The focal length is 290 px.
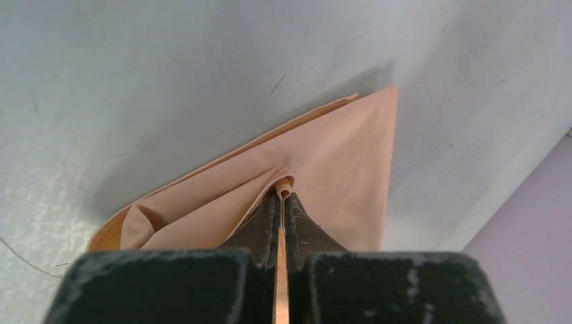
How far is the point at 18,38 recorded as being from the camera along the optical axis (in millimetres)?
71

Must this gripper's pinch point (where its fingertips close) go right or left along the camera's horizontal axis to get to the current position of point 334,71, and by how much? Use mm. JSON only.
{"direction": "right", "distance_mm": 24}

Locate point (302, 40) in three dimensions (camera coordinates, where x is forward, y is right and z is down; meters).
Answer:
(0.118, 0.006, -0.050)

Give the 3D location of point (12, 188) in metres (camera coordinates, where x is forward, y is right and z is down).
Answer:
(0.088, -0.084, 0.008)

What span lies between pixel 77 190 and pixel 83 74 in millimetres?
41

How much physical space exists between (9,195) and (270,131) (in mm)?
93

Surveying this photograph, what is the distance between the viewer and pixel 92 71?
0.273 feet

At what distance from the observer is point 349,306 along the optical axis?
0.030 m

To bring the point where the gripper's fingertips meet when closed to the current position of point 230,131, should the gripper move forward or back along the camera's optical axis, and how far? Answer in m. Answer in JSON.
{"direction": "back", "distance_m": 0.027}

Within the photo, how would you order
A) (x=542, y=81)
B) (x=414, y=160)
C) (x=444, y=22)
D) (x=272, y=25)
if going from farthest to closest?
1. (x=542, y=81)
2. (x=414, y=160)
3. (x=444, y=22)
4. (x=272, y=25)

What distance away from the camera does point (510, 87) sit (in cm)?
28.6

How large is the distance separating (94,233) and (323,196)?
11.4 cm

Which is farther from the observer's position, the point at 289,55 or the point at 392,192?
the point at 392,192

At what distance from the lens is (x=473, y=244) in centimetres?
76.1

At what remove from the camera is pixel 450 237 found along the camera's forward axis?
1.813 feet

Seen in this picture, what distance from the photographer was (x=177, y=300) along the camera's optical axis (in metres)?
0.030

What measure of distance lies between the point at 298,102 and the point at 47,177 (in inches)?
3.88

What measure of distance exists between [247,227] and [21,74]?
7.4 cm

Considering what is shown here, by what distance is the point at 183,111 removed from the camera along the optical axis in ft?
0.348

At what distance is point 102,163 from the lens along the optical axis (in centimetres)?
9.9

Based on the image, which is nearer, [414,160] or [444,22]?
[444,22]

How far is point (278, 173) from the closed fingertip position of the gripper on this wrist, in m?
0.015

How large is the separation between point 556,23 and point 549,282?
663 mm

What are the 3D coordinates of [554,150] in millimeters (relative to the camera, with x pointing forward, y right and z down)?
(700, 650, -32)

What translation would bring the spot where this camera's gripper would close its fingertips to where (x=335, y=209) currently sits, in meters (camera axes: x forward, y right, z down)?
(0.036, 0.032, 0.012)

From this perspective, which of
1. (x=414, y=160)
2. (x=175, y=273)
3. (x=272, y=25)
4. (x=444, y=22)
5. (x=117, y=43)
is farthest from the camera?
(x=414, y=160)

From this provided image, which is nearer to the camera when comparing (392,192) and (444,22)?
(444,22)
